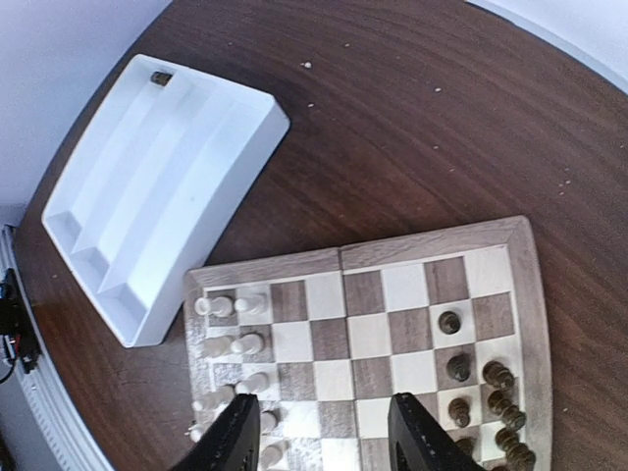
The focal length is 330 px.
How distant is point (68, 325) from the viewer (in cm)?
35.3

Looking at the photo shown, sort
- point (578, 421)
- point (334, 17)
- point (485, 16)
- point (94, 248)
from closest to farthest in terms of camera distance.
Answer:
point (578, 421) → point (485, 16) → point (334, 17) → point (94, 248)

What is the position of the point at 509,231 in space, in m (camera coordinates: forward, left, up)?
(0.211, -0.136, 0.001)

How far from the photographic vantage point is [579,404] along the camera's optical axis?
0.605 ft

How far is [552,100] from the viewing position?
0.792 ft

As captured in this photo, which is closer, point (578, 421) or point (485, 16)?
point (578, 421)

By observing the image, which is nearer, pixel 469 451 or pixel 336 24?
pixel 469 451

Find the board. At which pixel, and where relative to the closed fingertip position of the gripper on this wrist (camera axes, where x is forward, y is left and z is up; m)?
[294,263], offset (0.159, 0.020, 0.032)

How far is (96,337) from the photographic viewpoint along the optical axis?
0.332 metres

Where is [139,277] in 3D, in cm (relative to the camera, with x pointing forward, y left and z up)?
(32.3, 19.3, -4.8)

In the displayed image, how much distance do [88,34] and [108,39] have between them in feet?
0.128

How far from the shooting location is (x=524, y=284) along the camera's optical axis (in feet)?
0.659

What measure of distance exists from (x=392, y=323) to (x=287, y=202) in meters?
0.139

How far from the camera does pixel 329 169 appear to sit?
0.289 metres

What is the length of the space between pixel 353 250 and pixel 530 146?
0.589 feet

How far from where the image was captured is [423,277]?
0.223 metres

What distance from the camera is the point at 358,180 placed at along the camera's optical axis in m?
0.279

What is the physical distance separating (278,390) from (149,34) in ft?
1.835
